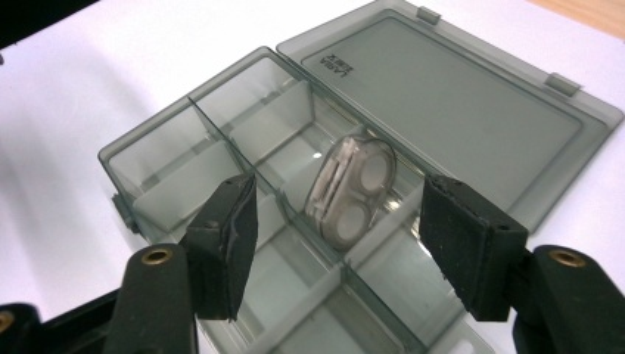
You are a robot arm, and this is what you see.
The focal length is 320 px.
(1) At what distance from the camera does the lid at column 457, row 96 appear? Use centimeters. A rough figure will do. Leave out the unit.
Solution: 23
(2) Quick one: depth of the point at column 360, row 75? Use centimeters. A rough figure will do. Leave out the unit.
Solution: 25
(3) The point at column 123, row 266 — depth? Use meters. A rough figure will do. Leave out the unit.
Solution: 0.20
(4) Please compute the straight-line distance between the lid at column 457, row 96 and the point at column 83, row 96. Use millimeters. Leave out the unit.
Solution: 307
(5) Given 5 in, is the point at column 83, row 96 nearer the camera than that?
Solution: nope
